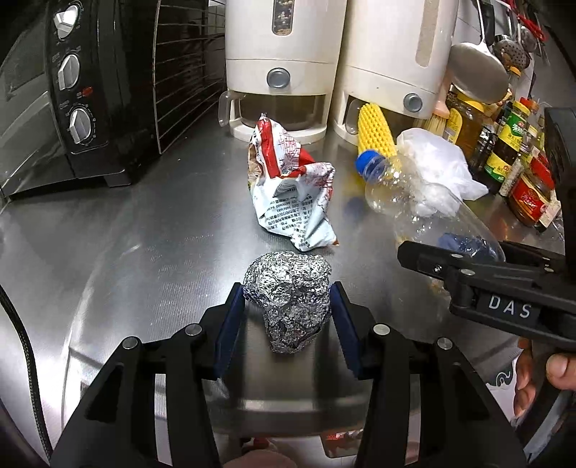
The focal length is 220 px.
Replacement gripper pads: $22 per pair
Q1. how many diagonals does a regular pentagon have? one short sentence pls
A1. A regular pentagon has five diagonals.

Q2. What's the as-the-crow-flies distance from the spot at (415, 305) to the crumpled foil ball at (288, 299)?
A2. 10.0 centimetres

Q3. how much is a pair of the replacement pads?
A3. $22 per pair

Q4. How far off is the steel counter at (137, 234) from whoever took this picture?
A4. 16.0 centimetres

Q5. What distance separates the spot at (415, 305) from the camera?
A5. 13.5 centimetres

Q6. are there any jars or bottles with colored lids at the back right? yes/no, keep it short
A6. Yes, there are several.

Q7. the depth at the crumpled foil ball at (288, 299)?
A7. 10.1 centimetres

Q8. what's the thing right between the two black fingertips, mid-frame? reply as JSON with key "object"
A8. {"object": "crumpled foil ball"}

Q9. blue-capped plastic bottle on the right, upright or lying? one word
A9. Lying

